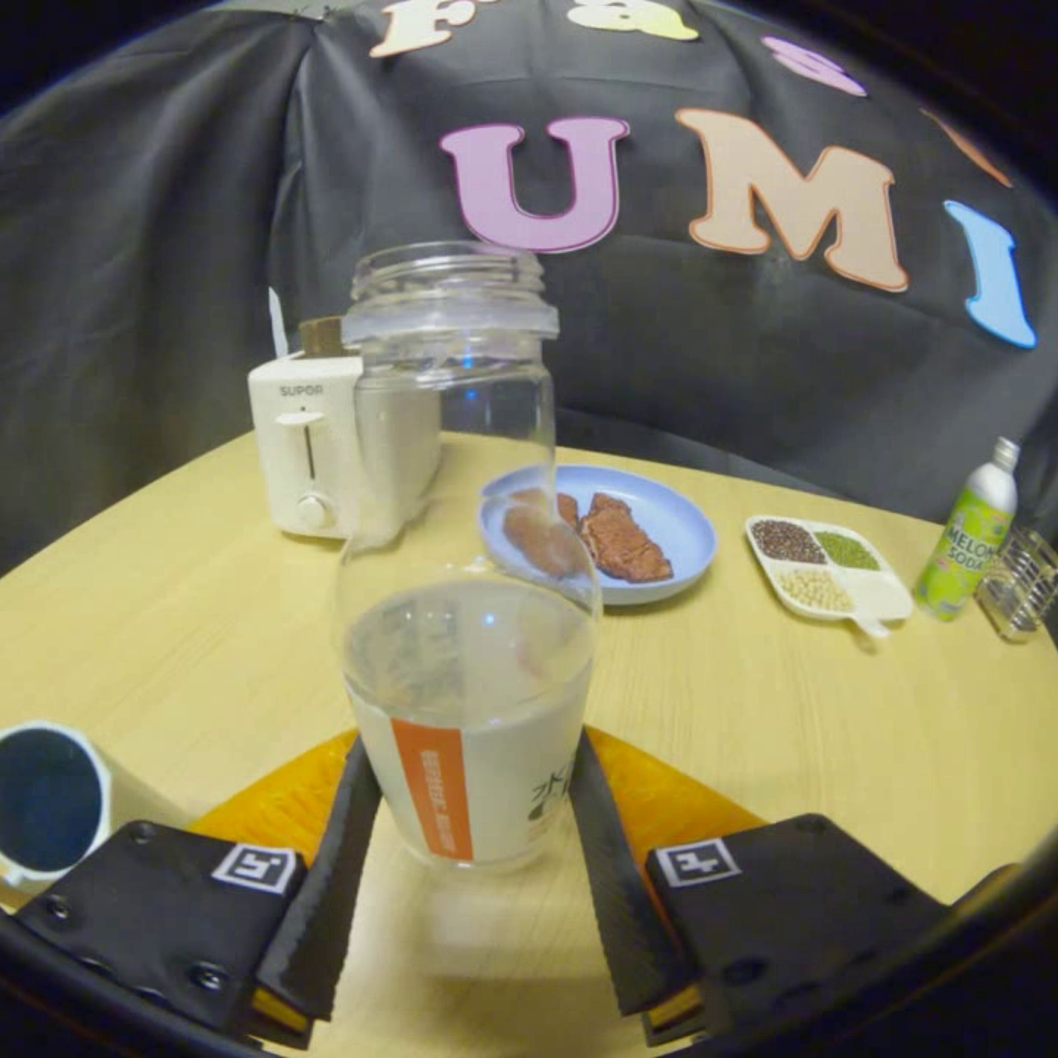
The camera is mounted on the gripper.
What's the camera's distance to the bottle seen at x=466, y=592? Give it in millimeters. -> About 86 mm.
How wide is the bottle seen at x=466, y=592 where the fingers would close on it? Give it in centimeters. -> Maybe 5.1 cm.
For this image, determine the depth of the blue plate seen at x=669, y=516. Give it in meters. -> Roughly 0.419 m.
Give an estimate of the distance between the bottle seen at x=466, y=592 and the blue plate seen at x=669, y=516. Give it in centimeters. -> 37.9 cm
